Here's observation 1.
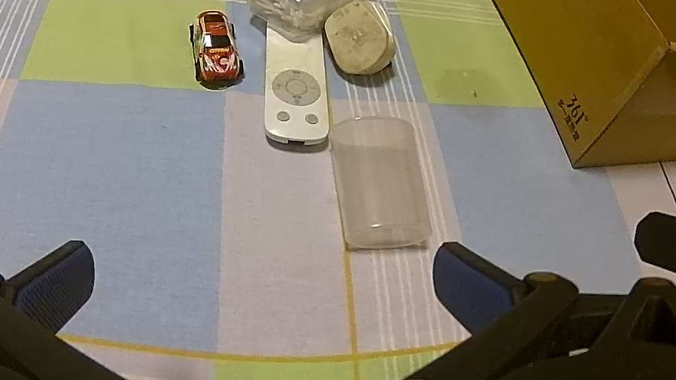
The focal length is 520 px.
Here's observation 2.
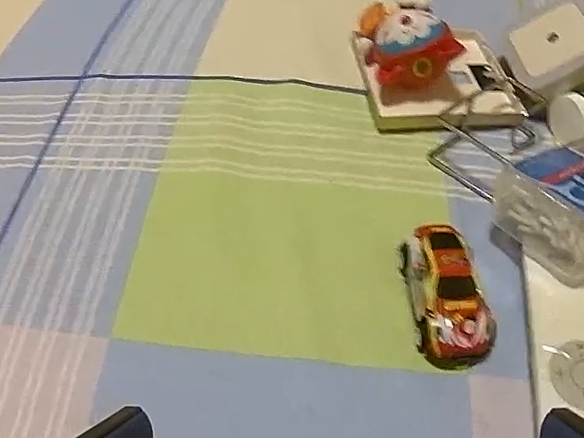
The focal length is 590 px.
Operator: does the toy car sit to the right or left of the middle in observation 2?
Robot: right
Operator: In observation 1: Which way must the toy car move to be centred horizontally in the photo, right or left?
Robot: right
